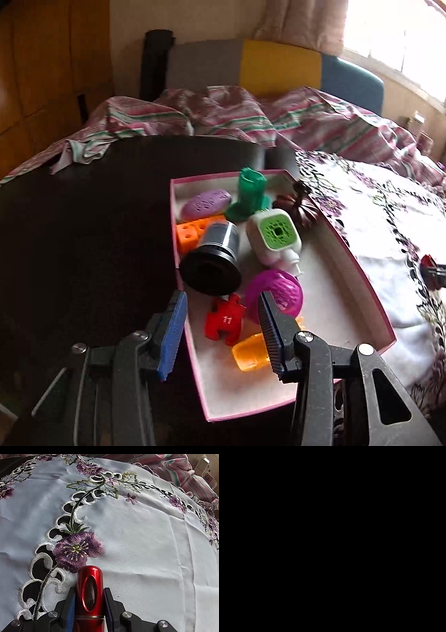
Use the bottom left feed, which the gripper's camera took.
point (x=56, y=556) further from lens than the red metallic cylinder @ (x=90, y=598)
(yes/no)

yes

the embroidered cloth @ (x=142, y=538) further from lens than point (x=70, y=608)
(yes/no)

yes

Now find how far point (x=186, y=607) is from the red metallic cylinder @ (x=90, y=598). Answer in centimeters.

14.9 centimeters

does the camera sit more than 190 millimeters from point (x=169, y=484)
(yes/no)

yes

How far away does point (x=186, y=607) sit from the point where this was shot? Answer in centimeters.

14.2 centimeters

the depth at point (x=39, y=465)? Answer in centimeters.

22.2 centimeters

